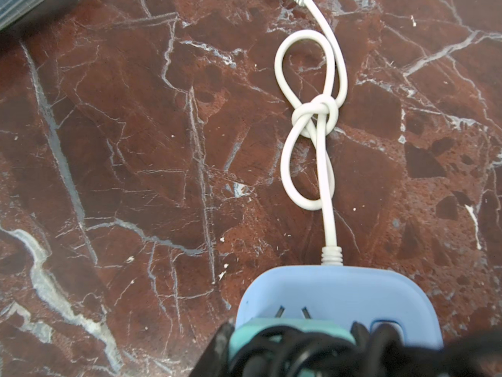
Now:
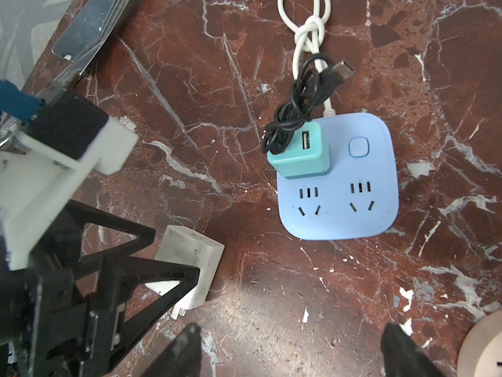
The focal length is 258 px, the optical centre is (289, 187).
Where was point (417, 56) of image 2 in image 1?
[469, 209]
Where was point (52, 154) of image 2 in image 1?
out of view
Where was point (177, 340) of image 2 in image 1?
on the gripper
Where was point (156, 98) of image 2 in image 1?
[49, 154]
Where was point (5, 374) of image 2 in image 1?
out of view
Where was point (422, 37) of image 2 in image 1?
[474, 182]
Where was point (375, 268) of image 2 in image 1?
out of view
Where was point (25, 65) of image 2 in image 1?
out of view
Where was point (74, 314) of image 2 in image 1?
out of view
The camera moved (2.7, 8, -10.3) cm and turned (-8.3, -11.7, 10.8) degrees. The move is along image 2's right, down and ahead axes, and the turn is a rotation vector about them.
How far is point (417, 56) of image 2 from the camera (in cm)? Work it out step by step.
Match in image 1: (469, 209)
Lens distortion: small, but non-square pixels can throw off triangulation
Depth by eye ≈ 24.4 cm
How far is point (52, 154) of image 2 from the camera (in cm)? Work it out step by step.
Match in image 1: out of view, so can't triangulate
Depth by eye ≈ 13.7 cm
